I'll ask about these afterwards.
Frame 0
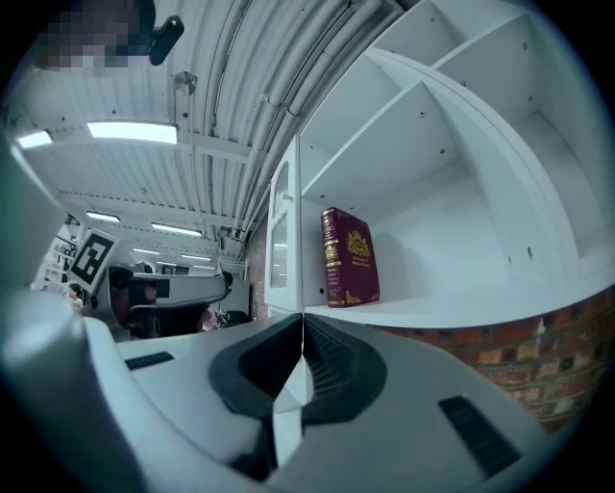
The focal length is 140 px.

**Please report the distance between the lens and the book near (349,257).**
Close to 0.31 m.

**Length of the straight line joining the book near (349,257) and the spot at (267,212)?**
2.03 m

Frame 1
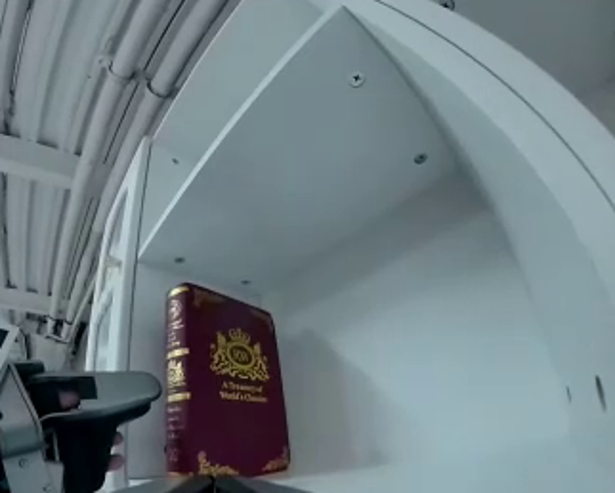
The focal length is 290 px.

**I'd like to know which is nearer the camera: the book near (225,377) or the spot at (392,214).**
The book near (225,377) is closer to the camera.

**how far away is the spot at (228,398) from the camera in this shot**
It's about 0.27 m away.

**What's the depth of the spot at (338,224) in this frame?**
The spot at (338,224) sits about 0.41 m away.

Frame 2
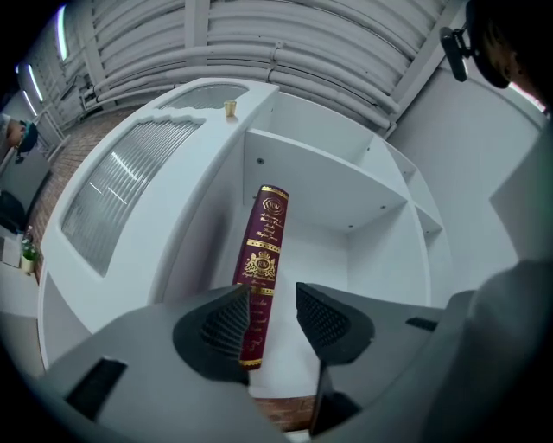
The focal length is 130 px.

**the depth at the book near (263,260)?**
Depth: 0.14 m.

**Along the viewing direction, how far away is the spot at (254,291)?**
Its depth is about 0.12 m.

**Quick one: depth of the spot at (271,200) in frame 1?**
It's roughly 0.35 m from the lens.

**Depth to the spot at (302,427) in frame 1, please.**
Its depth is about 0.37 m.

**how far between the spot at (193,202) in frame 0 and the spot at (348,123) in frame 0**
It's about 2.99 m.

